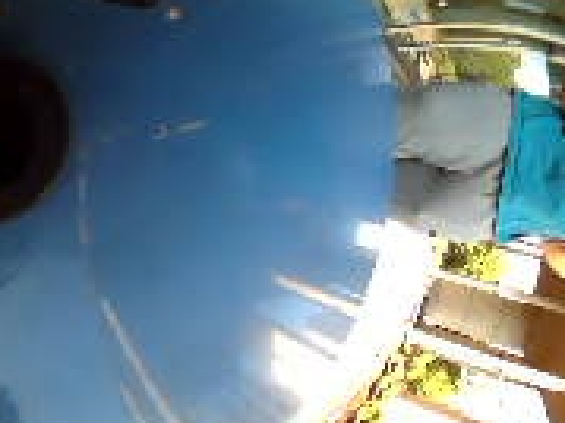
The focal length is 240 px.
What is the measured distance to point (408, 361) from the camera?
586.1 cm

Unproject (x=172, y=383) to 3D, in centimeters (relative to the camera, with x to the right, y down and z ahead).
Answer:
(-7.1, 11.5, 12.3)

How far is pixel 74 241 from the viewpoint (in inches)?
3.10

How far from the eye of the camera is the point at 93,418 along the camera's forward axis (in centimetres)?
7.8

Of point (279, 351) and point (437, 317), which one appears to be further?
point (437, 317)

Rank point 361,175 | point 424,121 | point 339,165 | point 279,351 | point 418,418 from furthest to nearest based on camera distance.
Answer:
point 418,418 → point 424,121 → point 361,175 → point 339,165 → point 279,351

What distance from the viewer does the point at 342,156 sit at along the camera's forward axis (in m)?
0.26

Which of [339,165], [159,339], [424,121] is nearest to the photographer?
[159,339]

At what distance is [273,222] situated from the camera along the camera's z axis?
0.18 metres

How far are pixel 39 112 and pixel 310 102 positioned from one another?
0.629ft

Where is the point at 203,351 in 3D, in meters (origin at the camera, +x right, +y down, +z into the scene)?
(-0.053, 0.098, 0.143)

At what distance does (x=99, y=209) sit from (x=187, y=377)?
12.8 cm

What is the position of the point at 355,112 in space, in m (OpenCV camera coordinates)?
(0.088, -0.118, 0.272)

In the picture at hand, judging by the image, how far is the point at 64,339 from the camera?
2.87 inches

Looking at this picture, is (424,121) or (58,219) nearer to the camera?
(58,219)

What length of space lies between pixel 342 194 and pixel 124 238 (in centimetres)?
22.6

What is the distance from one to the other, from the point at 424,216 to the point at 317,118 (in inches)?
19.37

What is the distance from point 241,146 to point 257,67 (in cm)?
5.8

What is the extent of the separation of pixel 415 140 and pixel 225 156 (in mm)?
539

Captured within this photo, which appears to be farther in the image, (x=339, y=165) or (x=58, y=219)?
(x=339, y=165)

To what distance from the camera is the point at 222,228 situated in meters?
0.14

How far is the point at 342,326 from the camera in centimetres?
35.4

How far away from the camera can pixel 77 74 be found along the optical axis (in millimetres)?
70
